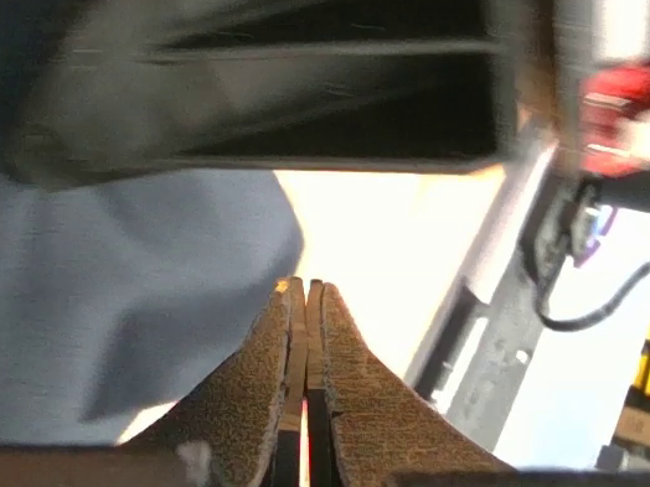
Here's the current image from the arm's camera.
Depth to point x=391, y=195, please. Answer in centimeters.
27.5 cm.

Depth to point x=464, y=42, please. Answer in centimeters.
10.0 cm.

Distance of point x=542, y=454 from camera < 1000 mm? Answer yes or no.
Yes.

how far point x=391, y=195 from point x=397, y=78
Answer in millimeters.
156 mm.

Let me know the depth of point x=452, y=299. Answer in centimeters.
35.9 cm.

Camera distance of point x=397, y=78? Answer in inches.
4.7 in.

